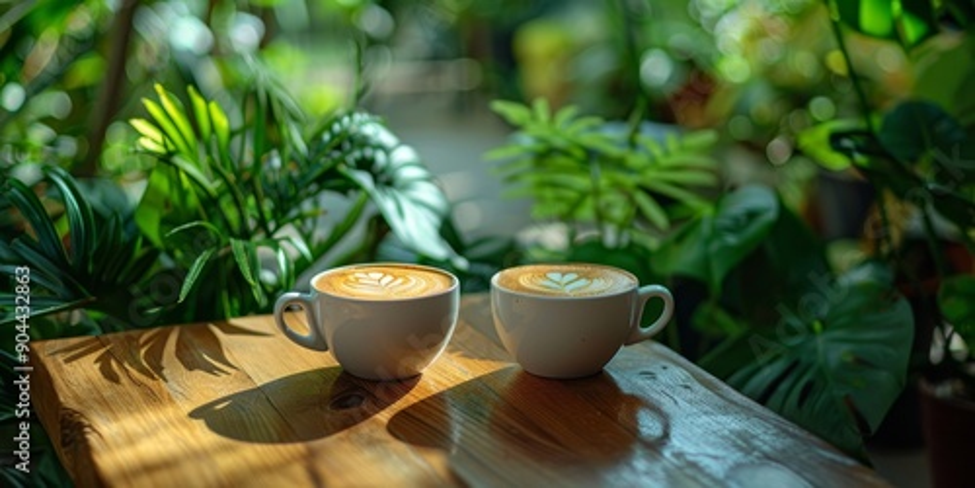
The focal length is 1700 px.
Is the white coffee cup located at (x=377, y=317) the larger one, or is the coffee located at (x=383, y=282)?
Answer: The white coffee cup
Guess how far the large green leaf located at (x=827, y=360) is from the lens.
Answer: 134.6 cm
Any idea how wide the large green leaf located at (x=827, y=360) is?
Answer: 14.8 cm
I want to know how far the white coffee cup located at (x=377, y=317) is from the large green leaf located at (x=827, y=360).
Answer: 42.4 cm
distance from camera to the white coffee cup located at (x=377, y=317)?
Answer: 109.9 cm
